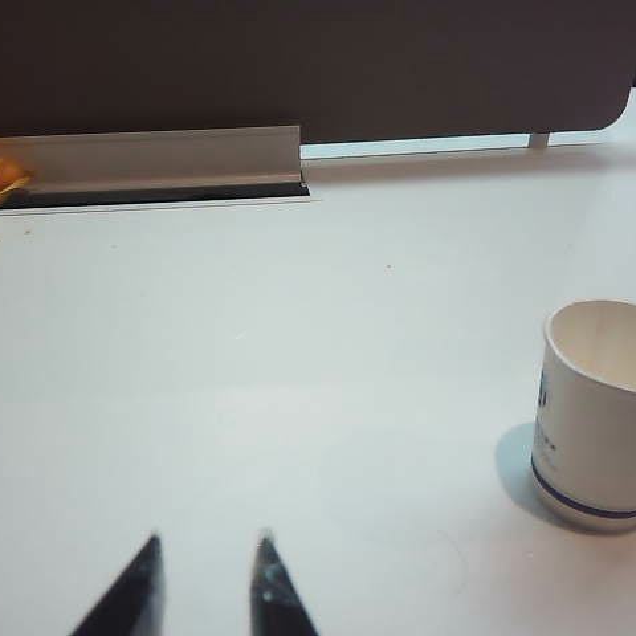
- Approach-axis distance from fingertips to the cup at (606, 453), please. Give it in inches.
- 4.9 inches
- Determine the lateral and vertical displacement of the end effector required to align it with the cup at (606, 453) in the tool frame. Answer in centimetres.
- right by 14.5 centimetres, down by 8.7 centimetres
